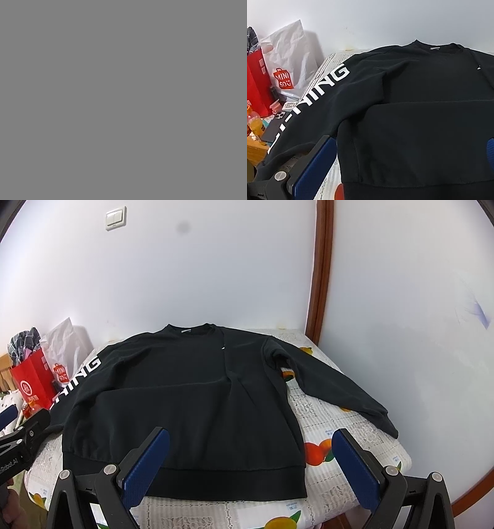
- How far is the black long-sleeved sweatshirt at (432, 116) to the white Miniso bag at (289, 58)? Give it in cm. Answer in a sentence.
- My estimate is 58.1cm.
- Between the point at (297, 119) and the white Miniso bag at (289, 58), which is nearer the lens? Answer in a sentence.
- It's the point at (297, 119).
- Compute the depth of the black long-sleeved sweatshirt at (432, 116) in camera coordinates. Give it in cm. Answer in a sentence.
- That's 36.1cm.
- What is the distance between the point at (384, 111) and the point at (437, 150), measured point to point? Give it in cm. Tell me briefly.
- Close to 14.1cm.
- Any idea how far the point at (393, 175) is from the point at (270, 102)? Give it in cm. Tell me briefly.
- Roughly 66.6cm.
